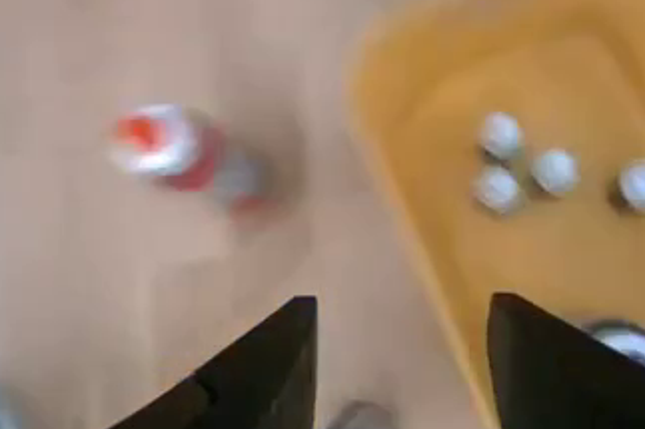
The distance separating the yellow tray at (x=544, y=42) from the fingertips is 10.2 inches.
